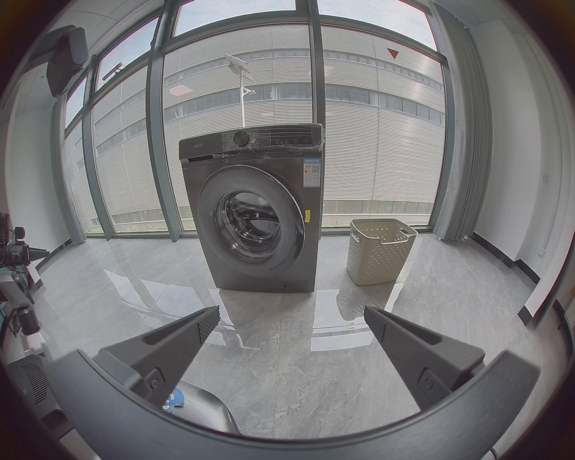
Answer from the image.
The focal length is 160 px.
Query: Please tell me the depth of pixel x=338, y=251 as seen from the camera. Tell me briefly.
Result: Pixel x=338, y=251 is at a depth of 48.6 inches.
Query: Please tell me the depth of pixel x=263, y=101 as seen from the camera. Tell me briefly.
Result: Pixel x=263, y=101 is at a depth of 40.5 inches.
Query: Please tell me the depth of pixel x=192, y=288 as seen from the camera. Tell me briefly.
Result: Pixel x=192, y=288 is at a depth of 34.5 inches.
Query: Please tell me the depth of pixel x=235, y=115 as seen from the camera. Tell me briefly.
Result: Pixel x=235, y=115 is at a depth of 42.3 inches.
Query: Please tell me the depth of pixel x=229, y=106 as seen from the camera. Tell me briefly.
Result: Pixel x=229, y=106 is at a depth of 40.8 inches.
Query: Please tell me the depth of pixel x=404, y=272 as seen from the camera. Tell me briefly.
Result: Pixel x=404, y=272 is at a depth of 36.8 inches.
